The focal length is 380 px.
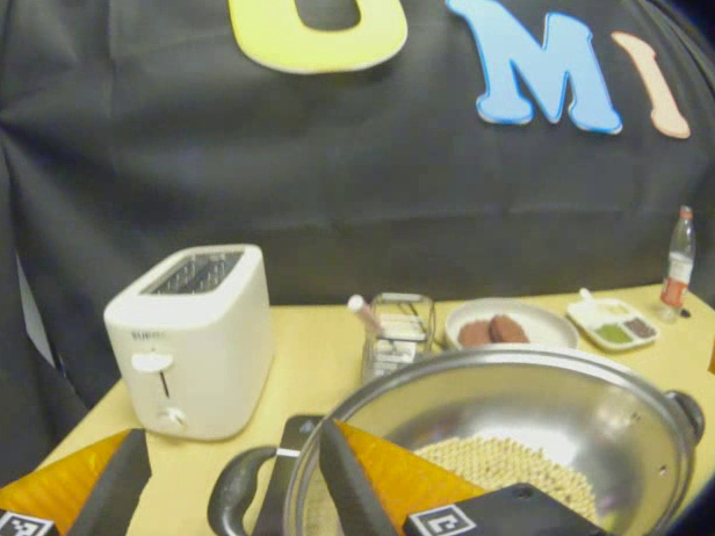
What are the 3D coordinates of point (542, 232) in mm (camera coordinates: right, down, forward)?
(379, -76, 673)

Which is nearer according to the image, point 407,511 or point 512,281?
point 407,511

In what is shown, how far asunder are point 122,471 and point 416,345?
35.2cm

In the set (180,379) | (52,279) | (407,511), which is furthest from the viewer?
(52,279)

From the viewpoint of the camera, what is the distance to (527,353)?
301 millimetres

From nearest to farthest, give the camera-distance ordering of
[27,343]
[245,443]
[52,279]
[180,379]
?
1. [180,379]
2. [245,443]
3. [27,343]
4. [52,279]

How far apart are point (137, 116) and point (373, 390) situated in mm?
615

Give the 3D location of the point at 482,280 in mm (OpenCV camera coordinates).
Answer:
(248, 25, 701)

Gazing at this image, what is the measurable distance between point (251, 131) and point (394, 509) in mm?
618

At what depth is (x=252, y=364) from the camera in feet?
1.249

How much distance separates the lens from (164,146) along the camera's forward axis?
1.795 feet

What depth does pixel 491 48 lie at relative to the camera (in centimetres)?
56.4

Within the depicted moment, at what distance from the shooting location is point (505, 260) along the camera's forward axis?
2.263 ft

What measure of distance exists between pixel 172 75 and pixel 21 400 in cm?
76.9

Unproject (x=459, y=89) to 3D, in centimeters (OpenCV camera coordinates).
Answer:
(21.2, -35.0, 58.6)

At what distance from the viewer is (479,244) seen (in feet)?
2.216

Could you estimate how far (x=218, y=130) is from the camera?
1.829ft

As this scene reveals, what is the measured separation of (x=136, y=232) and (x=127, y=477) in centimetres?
63.1

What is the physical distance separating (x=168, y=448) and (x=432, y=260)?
54.3 cm

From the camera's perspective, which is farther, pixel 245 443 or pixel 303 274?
pixel 303 274

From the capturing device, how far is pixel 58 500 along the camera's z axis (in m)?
0.058

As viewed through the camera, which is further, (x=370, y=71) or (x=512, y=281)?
(x=512, y=281)

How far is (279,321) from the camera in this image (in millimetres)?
620
